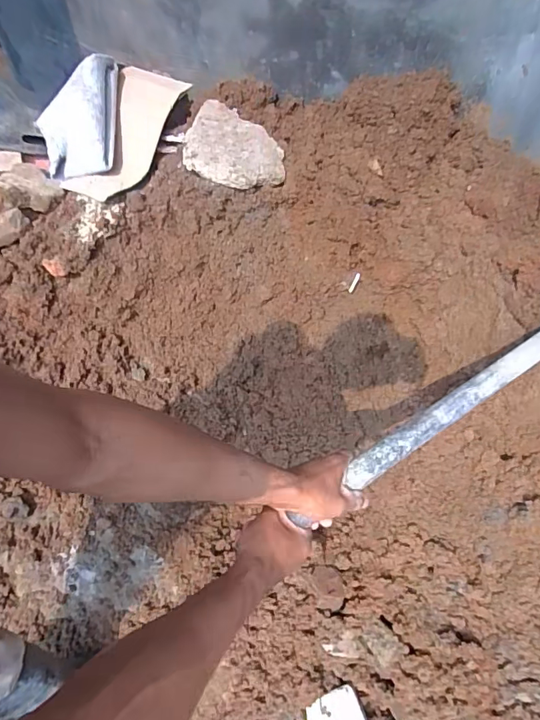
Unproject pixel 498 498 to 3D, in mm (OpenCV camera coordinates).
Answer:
(435, 264, 884)

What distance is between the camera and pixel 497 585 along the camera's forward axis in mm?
881

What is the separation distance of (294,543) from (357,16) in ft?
3.352

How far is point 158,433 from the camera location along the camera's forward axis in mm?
432

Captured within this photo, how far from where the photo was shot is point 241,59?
120.0 centimetres

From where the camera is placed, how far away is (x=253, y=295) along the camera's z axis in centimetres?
120.7

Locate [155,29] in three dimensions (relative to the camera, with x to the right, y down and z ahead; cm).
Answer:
(-29.8, -86.1, 120.8)

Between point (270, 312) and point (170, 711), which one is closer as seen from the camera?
point (170, 711)

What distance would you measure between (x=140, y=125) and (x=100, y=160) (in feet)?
0.461

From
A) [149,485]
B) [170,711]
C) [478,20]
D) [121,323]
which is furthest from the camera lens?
[121,323]

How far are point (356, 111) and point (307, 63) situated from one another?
0.223m

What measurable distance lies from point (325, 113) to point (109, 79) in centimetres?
53.3

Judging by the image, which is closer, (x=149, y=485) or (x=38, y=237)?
(x=149, y=485)

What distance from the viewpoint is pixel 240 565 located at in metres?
0.504

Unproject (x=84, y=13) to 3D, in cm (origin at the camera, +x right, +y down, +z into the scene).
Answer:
(-52.0, -97.1, 129.7)

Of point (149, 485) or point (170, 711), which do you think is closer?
point (170, 711)

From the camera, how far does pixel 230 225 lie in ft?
3.885

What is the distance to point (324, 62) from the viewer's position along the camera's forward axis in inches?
42.63

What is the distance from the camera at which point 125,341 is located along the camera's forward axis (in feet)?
4.350

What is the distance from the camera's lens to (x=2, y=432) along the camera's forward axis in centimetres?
29.4

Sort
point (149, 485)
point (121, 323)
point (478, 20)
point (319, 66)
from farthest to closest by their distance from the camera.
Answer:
1. point (121, 323)
2. point (319, 66)
3. point (478, 20)
4. point (149, 485)

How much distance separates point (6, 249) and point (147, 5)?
707 millimetres

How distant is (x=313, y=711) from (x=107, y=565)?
54.9 centimetres
